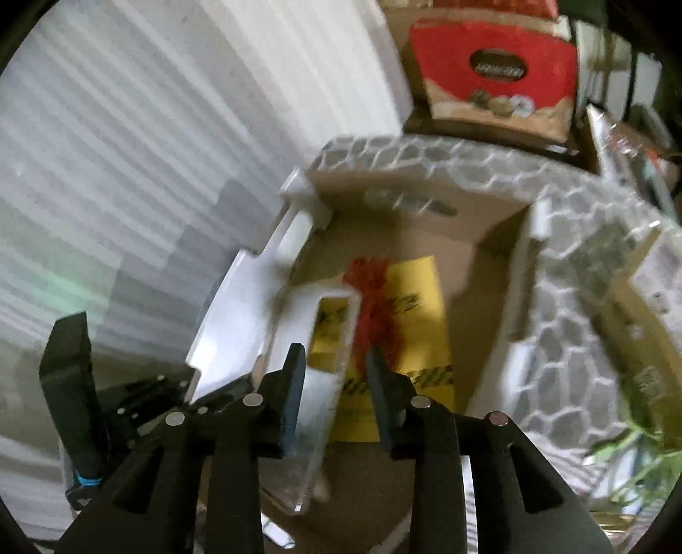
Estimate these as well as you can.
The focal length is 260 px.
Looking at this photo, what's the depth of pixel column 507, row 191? 17.2 centimeters.
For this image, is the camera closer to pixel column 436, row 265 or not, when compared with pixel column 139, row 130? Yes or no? Yes.
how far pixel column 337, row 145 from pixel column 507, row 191 ~19.4 centimeters
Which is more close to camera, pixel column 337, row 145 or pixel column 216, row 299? The closer one is pixel column 216, row 299.
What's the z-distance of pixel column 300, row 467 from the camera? Maybe 14.7 centimeters.
